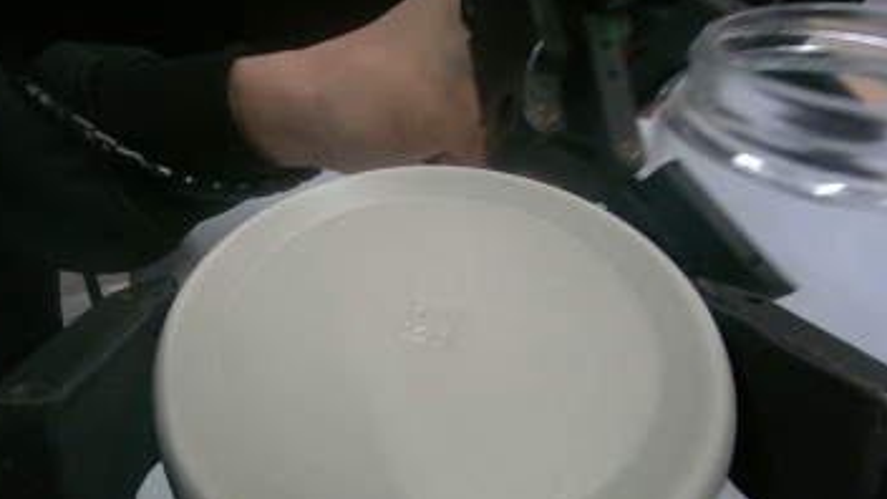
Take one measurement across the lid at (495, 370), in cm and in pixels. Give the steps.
True size ≈ 7.5 cm
Edges: (154, 370), (729, 370)
Size in pixels = 729 - 154 = 575 px
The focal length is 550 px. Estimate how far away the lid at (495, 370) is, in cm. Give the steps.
Depth = focal length × true size / size in pixels = 550 × 7.5 / 575 = 7.2 cm
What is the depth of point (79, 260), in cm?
26.9
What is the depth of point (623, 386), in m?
0.071
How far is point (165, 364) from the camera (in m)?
0.073
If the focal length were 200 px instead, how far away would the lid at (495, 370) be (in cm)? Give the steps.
Depth = focal length × true size / size in pixels = 200 × 7.5 / 575 = 2.6 cm
